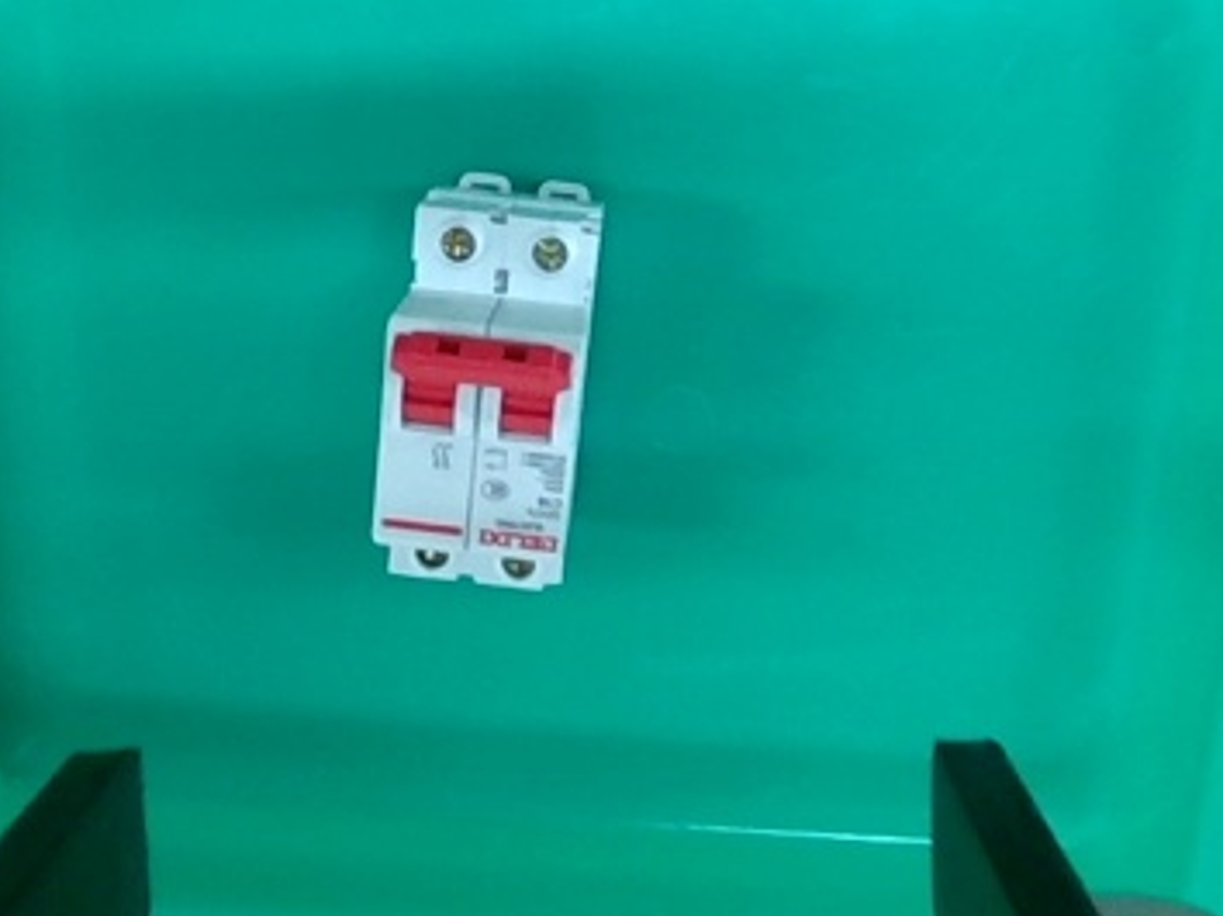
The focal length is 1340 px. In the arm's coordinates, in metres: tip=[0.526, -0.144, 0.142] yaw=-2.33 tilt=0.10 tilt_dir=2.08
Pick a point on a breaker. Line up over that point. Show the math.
Breaker: pixel (488, 392)
Where the gripper would land: (576, 508)
Offset right in the image ≈ -0.014 m
Offset up in the image ≈ 0.024 m
Image right, in the arm's axes = (cos(yaw), sin(yaw)) = (cos(-2.33), sin(-2.33)) = (-0.688, -0.725)
Image up, in the arm's axes = (-sin(yaw), cos(yaw)) = (0.725, -0.688)
Move = offset right × image right + offset up × image up = -0.014 × (-0.688, -0.725) + 0.024 × (0.725, -0.688) = (0.027, -0.006) m
Target = tip + move = (0.526, -0.144) + (0.027, -0.006) = (0.553, -0.150) m
Distance to move = √(0.027² + (-0.006)²) = 0.028 m
Lined up before moving (within 0.02 m)? 0.028 ≥ 0.02, so no
